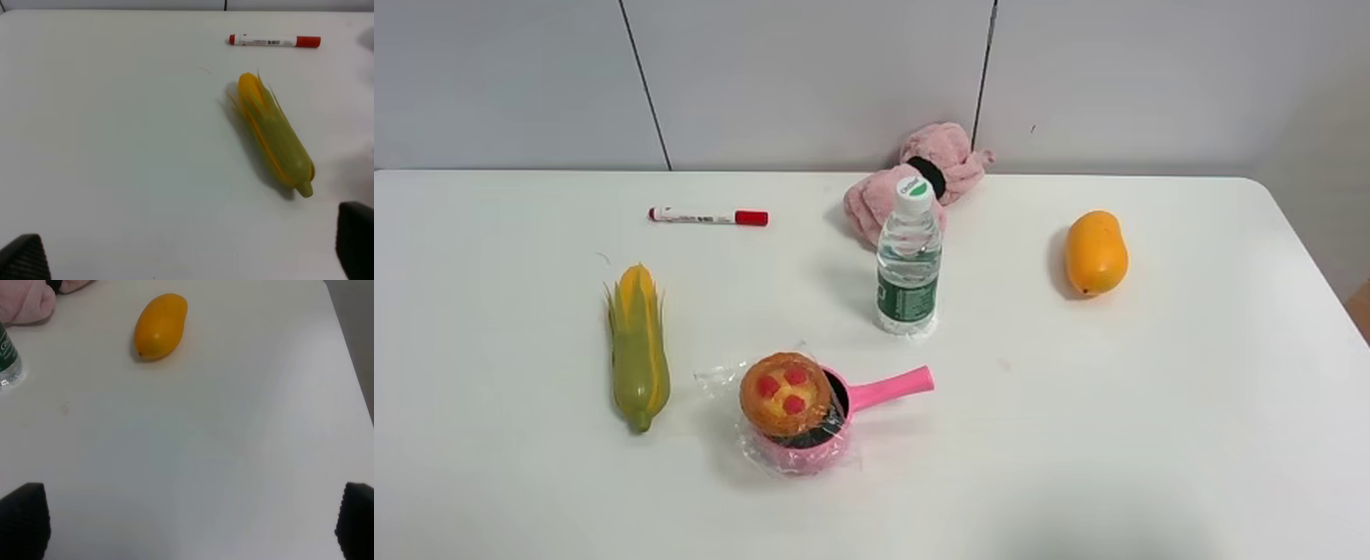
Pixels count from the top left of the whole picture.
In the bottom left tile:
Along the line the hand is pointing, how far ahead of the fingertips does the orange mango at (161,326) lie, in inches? 14.9 in
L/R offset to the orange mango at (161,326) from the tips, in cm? left: 3.6 cm
